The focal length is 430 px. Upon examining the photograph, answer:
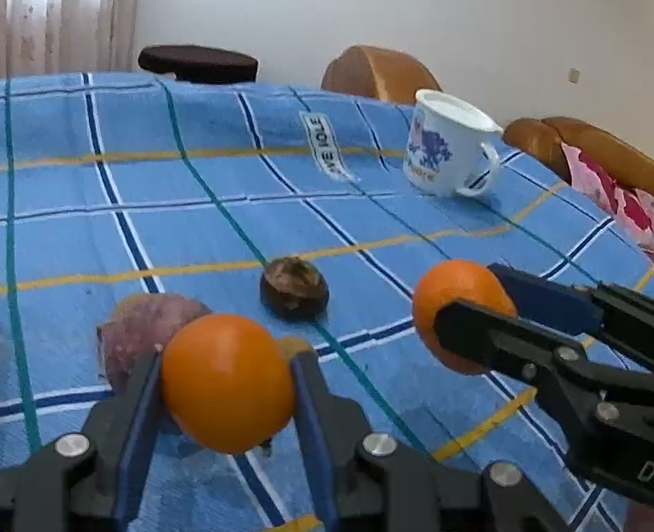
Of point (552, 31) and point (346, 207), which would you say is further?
point (552, 31)

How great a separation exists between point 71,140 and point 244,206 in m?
0.166

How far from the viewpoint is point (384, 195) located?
421 millimetres

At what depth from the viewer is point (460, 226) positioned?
415mm

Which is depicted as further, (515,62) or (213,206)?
(515,62)

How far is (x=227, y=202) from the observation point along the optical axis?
0.323 meters

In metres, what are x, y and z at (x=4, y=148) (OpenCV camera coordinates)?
(-0.266, -0.102, 0.275)

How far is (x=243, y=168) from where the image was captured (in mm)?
377

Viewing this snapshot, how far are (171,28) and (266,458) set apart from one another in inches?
102.57

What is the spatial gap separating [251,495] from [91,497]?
0.318ft

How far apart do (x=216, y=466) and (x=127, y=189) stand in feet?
0.759

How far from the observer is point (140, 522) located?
12.1 cm

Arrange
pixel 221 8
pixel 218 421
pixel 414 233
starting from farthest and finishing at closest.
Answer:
pixel 221 8 > pixel 414 233 > pixel 218 421

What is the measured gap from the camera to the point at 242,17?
2163 mm

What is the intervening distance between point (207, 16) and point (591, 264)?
2452mm

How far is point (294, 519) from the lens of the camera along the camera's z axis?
0.467 feet

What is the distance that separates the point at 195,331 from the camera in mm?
108

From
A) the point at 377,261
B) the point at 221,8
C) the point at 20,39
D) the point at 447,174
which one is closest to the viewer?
the point at 377,261

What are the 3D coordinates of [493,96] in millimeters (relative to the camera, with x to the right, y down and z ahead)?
(1155, -1081, 2540)

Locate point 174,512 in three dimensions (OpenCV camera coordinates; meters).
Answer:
(-0.050, 0.090, 0.129)

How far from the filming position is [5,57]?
1.032 meters

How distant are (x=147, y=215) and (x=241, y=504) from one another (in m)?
0.209

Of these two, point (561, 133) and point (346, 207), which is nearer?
point (346, 207)
